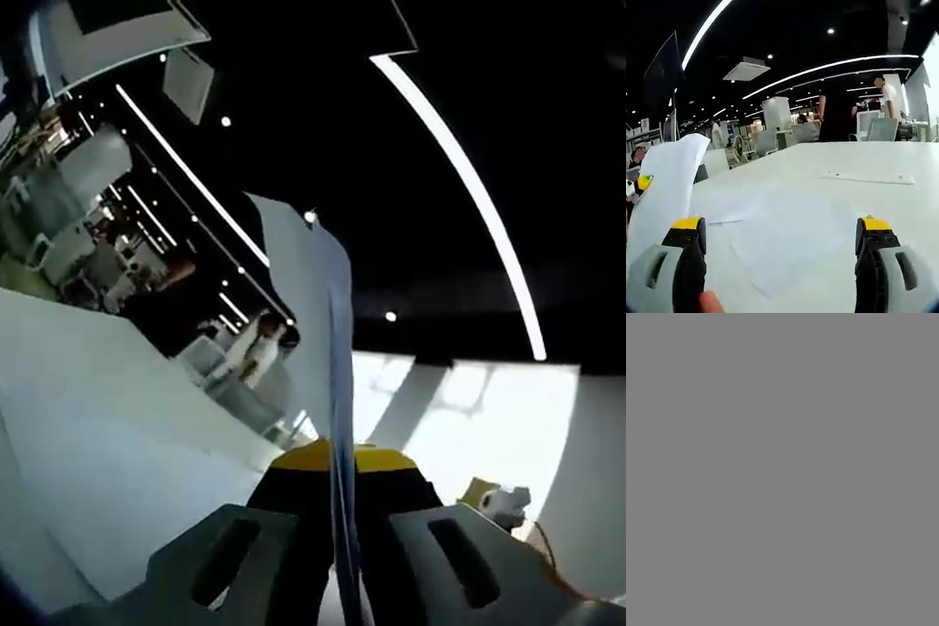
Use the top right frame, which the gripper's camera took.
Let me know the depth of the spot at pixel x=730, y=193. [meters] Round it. 0.39 meters
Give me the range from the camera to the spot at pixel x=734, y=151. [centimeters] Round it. 253 centimeters
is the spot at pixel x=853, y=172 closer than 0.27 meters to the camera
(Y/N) N
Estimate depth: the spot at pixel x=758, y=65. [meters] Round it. 2.73 meters
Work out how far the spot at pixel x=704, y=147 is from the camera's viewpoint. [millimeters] 291 millimeters
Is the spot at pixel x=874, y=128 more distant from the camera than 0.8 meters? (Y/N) Y
